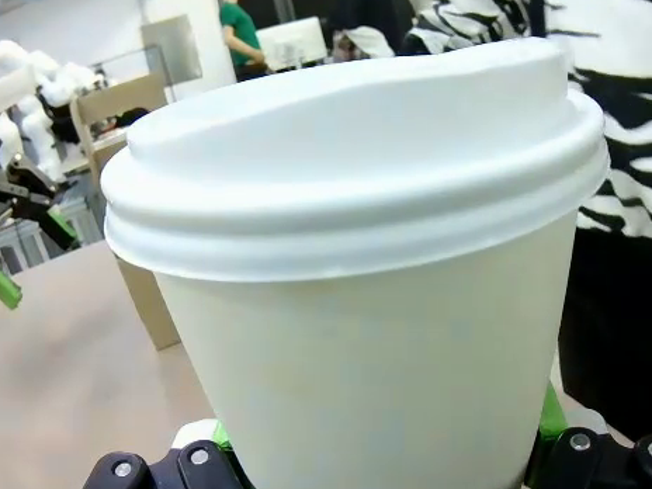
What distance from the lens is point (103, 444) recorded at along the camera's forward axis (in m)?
0.325

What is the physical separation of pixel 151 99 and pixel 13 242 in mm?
1731

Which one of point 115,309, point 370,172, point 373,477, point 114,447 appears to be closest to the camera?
point 370,172

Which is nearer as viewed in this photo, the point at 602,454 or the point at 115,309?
the point at 602,454

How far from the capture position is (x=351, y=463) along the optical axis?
0.260 ft

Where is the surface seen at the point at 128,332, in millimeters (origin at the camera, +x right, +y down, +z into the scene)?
(-194, 86, 473)

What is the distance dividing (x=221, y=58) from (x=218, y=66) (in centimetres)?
10.8

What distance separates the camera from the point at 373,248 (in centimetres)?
5.8

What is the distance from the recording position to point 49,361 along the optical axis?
1.486 feet

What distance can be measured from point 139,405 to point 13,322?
0.330m

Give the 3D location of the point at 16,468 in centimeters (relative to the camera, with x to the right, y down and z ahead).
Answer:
(-23.7, 16.8, 31.2)

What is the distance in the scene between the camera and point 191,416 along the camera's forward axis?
33.8 cm

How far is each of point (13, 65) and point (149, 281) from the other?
183.3 centimetres

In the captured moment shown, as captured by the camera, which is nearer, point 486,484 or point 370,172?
point 370,172

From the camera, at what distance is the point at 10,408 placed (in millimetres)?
389

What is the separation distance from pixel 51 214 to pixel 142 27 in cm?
581.7

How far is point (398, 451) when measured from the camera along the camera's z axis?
0.077 meters

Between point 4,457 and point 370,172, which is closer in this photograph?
point 370,172

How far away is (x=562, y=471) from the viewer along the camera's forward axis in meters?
0.084

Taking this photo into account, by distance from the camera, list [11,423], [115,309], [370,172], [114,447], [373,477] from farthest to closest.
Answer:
[115,309]
[11,423]
[114,447]
[373,477]
[370,172]

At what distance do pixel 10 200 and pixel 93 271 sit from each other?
272 millimetres

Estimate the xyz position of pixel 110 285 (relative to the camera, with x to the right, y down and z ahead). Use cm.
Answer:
(-26.7, 5.1, 59.5)

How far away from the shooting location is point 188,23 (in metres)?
5.523
